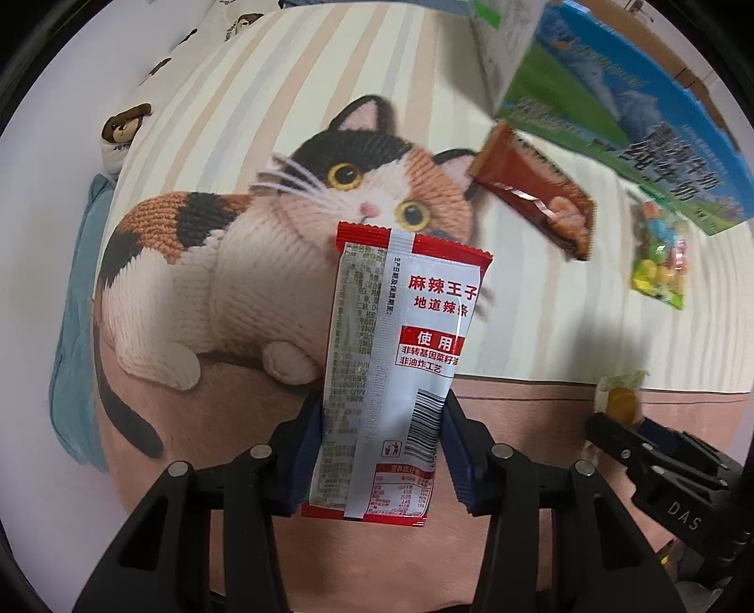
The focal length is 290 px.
At what distance from the camera does the red-and-white spicy strip packet appear?
=> Around 104 millimetres.
How wide is the red-and-white spicy strip packet, for grasping purposes?
=> Around 46 millimetres.
